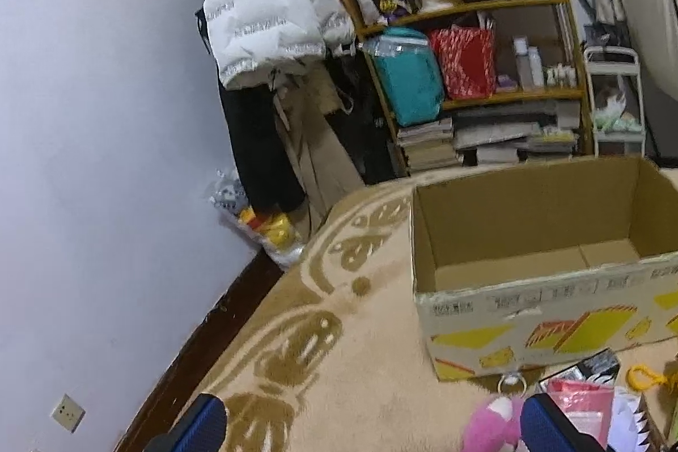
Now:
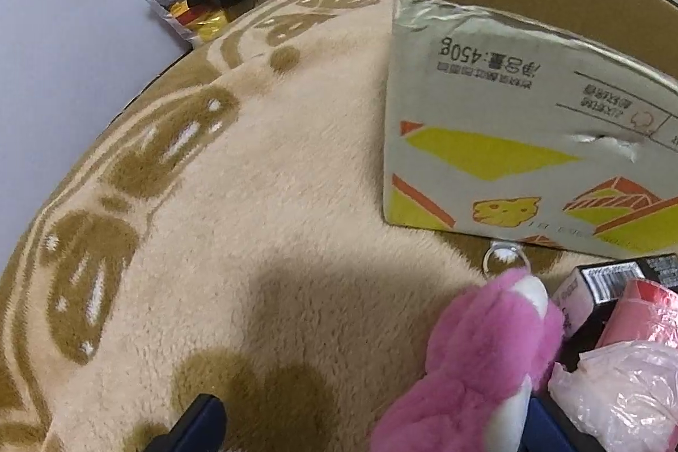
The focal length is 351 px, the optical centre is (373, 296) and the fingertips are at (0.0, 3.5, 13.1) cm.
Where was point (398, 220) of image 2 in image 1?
[446, 378]
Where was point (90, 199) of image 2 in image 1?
[251, 386]
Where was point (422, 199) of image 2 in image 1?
[453, 365]
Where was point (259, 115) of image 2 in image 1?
[356, 328]
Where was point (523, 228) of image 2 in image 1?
[512, 363]
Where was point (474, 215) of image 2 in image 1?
[482, 365]
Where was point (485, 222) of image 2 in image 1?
[490, 366]
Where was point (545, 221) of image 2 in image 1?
[521, 356]
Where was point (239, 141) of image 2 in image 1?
[349, 347]
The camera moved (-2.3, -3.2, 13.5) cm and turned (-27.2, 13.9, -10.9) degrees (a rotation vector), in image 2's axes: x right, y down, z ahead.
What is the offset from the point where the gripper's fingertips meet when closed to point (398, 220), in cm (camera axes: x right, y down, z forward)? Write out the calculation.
Match in image 1: (446, 378)
Lens distortion: small
Without the rotation = (446, 378) rotated by (27.2, -13.9, 10.9) degrees = (358, 212)
Disparity in x = 358 - 398 = -40 px
Pixels from centre = 358 - 373 = -15 px
Depth = (focal length * move right - pixels from centre * move ahead) / disparity = (351 * (-2.3) - (-15) * 13.5) / (-40) = (-807.3 - (-202.5)) / (-40) = -604.8 / (-40) = 15.1 cm
Right of the camera = (x - centre x) * depth / focal length = (398 - 373) * 15.1 / 351 = 1.1 cm
Down from the camera = (y - centre y) * depth / focal length = (220 - 296) * 15.1 / 351 = -3.3 cm
Offset = (right, down, depth) - fingertips = (1.1, -3.3, 15.1) - (0.0, 3.5, 13.1) = (1.1, -6.8, 2.0) cm
Between the fingers? no
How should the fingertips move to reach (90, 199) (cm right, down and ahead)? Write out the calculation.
Match in image 1: (251, 386)
Lens distortion: too large to triangulate
Depth ~ 17.3 cm
Right of the camera ~ -19.2 cm
Down from the camera ~ -6.6 cm
Offset = (right, down, depth) - fingertips = (-19.2, -6.6, 17.3) - (0.0, 3.5, 13.1) = (-19.2, -10.1, 4.2) cm
Between the fingers? no
